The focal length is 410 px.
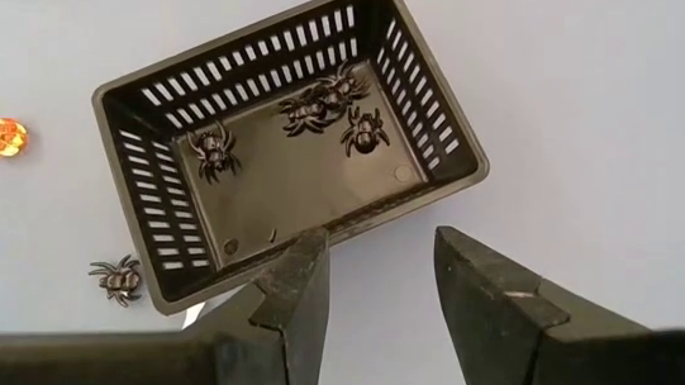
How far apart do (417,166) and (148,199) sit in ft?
0.459

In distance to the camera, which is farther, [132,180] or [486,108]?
[486,108]

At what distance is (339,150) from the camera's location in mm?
237

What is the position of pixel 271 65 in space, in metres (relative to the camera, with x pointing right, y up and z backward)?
(-0.038, 0.068, -0.219)

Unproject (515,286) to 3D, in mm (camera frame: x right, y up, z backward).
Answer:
(30, -16, -72)

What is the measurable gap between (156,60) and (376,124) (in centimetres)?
14.5

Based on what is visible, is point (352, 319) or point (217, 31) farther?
point (217, 31)

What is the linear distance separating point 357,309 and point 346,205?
0.184 ft

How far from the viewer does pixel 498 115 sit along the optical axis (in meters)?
0.240

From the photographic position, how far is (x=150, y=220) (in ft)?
0.621

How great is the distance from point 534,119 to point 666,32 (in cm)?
10.0

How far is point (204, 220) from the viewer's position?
9.14 inches

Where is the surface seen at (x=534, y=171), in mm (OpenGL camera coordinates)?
(108, 12, -233)

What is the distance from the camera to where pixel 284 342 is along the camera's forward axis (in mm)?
62

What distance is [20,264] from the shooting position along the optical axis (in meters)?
0.234

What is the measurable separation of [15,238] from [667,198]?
0.370 metres

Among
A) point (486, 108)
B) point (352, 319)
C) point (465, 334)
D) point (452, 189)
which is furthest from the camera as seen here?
point (486, 108)

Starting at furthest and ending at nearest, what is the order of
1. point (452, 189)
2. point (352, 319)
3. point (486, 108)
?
point (486, 108) → point (352, 319) → point (452, 189)

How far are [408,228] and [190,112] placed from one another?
0.137 metres

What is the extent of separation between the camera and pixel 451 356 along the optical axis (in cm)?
21.6

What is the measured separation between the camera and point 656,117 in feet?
0.775

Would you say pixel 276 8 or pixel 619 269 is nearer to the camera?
pixel 619 269

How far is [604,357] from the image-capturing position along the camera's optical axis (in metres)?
0.047
